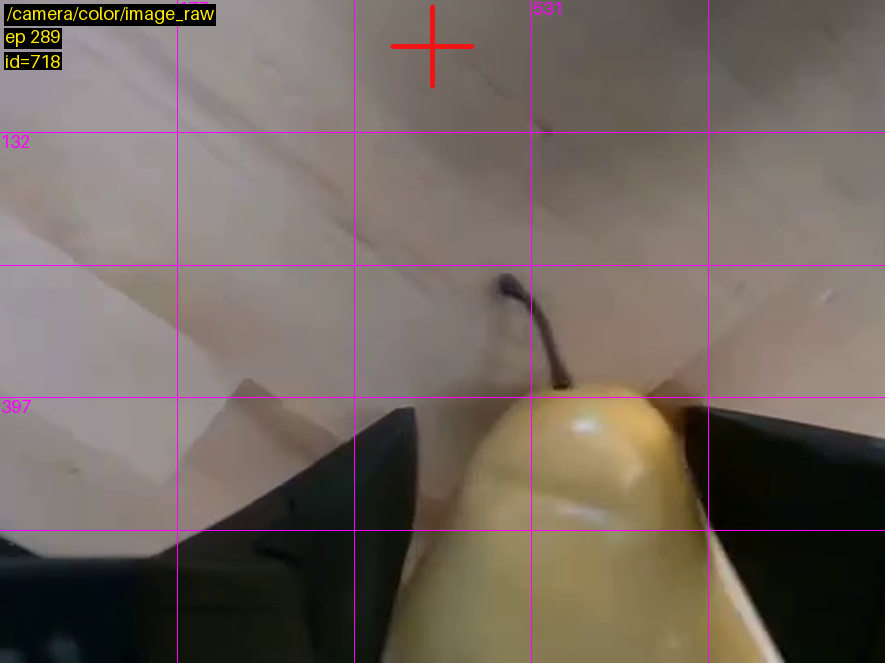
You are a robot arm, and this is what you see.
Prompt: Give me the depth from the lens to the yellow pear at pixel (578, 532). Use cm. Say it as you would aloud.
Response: Nine centimetres.

